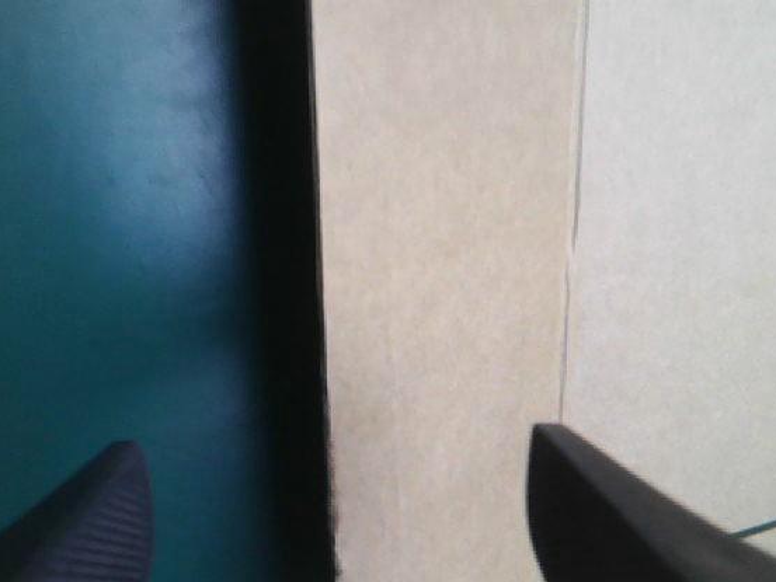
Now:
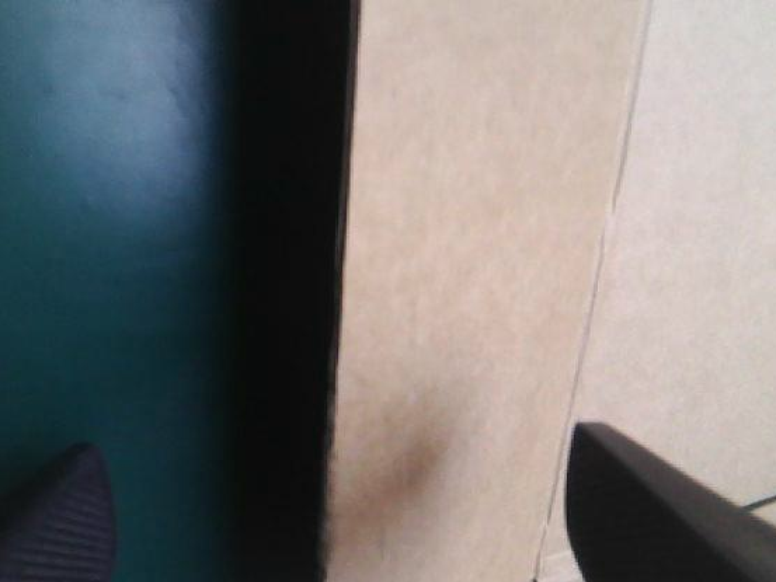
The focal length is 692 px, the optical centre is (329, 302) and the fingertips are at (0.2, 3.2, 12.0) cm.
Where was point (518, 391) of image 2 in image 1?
[497, 406]
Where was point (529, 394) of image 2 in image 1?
[510, 410]
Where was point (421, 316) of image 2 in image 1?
[394, 337]
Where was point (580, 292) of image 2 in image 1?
[550, 322]
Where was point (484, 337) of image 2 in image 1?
[456, 357]
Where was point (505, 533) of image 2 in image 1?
[506, 538]
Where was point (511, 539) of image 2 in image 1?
[513, 544]
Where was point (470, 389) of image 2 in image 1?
[449, 401]
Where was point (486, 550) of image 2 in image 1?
[487, 550]
